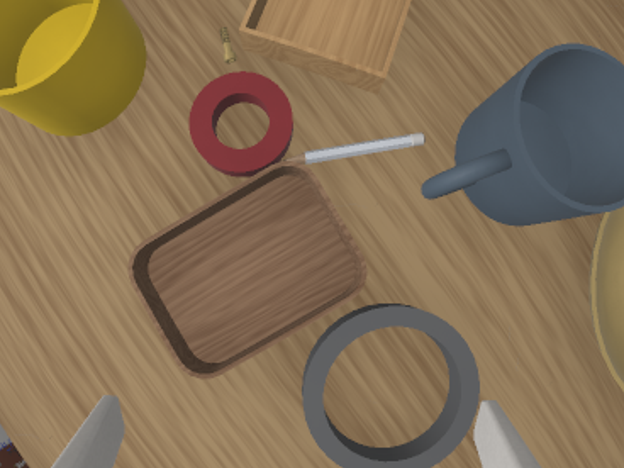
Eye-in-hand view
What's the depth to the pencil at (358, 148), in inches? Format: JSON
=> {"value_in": 12.0}
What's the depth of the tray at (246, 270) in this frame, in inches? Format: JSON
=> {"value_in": 11.9}
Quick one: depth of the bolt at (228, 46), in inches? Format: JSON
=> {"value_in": 12.1}
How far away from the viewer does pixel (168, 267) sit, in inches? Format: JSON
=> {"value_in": 11.9}
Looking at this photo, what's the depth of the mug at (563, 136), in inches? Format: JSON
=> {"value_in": 12.3}
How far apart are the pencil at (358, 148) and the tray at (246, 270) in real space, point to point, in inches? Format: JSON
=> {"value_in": 3.7}
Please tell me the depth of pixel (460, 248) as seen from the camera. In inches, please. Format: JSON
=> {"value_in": 12.3}
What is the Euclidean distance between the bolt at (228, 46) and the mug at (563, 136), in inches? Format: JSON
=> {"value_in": 8.4}
